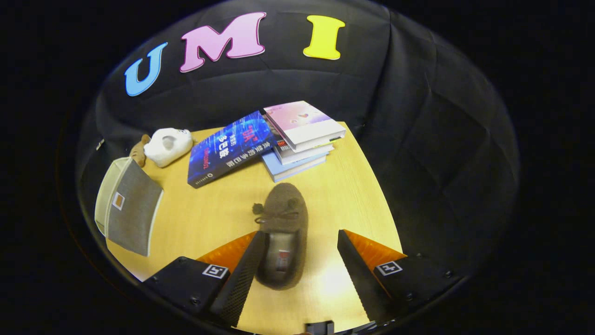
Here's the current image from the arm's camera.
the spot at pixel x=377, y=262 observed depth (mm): 77
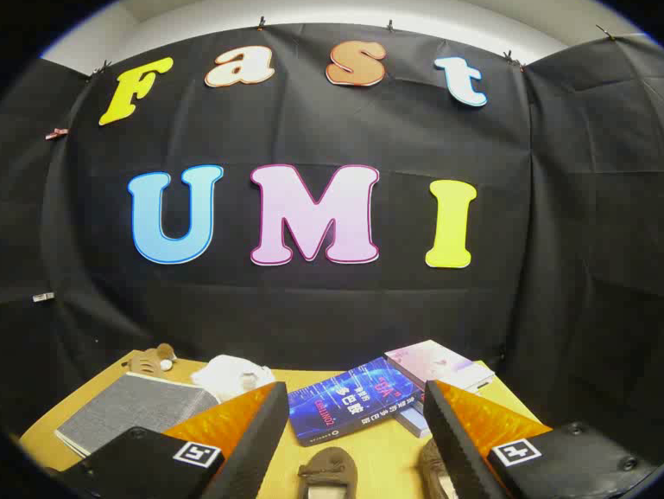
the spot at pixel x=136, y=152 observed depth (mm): 748
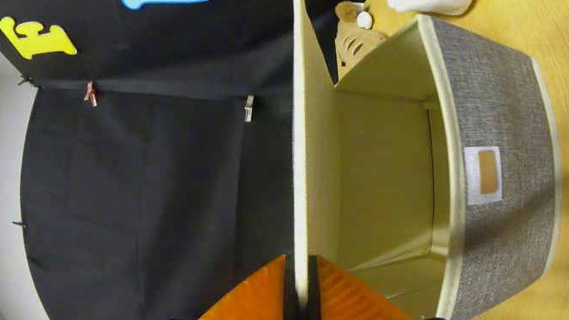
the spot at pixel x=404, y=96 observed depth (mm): 324
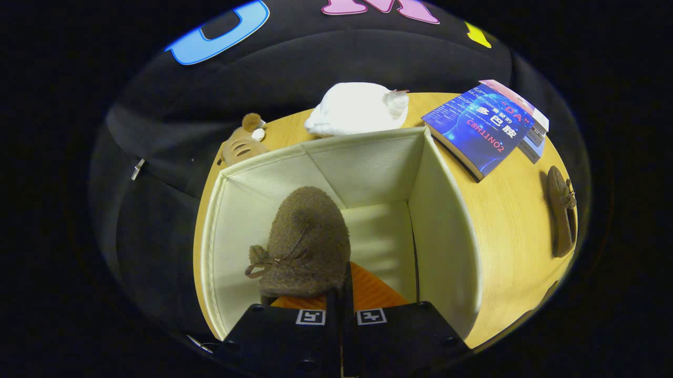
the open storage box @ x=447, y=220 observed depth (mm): 103
